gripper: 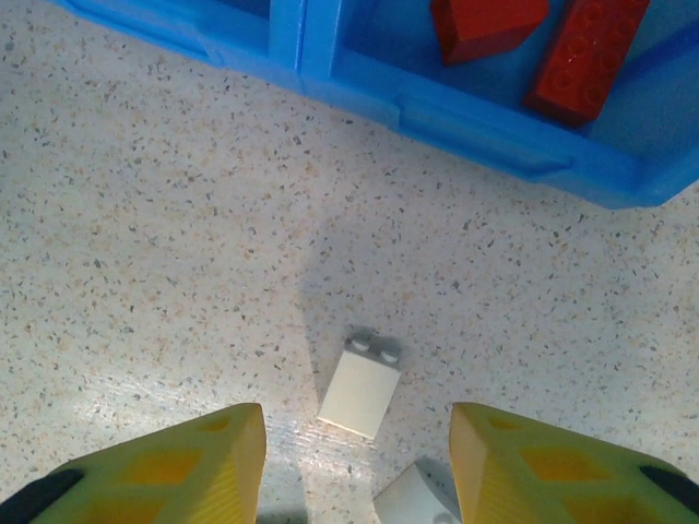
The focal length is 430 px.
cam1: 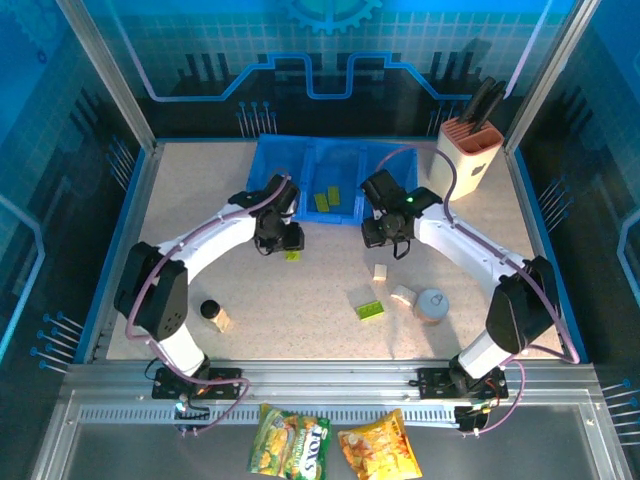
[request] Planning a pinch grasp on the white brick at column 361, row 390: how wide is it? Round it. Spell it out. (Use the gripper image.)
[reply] three centimetres
